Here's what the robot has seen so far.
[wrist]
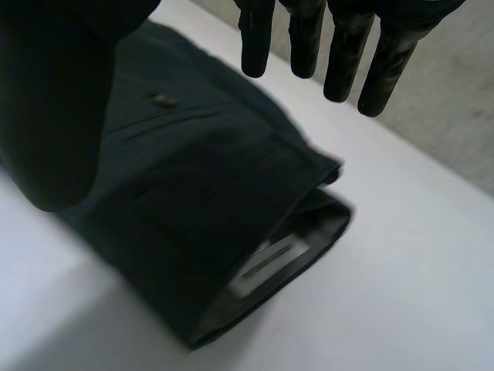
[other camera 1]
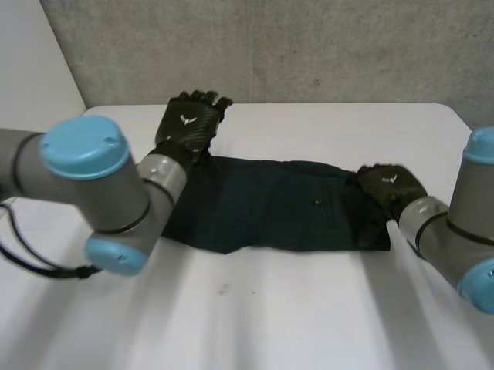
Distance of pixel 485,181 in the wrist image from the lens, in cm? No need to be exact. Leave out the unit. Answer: 57
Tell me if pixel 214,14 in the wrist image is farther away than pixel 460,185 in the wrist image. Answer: yes
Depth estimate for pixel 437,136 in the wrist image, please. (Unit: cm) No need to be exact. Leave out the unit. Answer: 58
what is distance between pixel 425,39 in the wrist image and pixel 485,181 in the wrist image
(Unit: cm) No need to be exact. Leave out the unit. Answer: 29
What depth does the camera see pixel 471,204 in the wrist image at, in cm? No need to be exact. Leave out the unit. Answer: 51
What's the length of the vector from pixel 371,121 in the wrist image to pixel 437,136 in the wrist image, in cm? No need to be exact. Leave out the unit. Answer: 13
